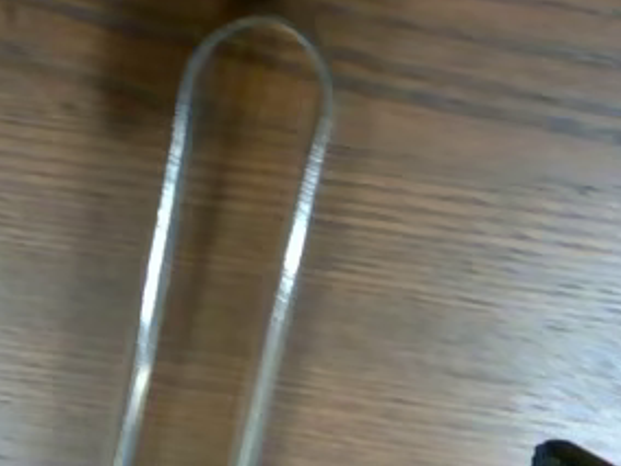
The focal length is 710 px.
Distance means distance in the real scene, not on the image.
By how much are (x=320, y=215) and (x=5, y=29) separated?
0.206 ft

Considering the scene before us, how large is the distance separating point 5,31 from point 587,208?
10.4cm

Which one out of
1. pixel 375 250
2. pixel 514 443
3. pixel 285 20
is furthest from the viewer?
pixel 514 443

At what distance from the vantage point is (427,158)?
0.416 feet

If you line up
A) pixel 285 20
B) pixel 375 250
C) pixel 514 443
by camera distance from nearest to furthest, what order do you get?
pixel 285 20, pixel 375 250, pixel 514 443

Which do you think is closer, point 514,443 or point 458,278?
point 458,278

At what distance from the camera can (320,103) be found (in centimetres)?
12.0

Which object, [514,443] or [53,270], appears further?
[514,443]

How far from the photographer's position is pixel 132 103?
0.117 m

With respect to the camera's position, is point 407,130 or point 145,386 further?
point 145,386

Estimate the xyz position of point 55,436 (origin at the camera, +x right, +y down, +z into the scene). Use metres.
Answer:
(-0.057, 0.046, 0.152)

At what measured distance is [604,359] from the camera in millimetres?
150

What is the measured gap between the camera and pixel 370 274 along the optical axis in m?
0.137

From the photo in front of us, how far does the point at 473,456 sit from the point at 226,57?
0.334ft

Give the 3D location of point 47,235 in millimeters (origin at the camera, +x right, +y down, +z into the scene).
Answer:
(-50, 0, 128)

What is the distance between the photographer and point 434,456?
0.161 meters

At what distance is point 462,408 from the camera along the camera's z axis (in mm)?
154

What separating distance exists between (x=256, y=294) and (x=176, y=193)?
26mm

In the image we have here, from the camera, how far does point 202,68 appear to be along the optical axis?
0.116 m

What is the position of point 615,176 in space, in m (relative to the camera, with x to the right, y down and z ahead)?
(0.051, -0.010, 0.131)

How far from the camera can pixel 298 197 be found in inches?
5.05

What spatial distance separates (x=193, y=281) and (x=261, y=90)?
1.56 inches

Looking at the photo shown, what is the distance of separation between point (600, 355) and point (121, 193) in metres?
0.099
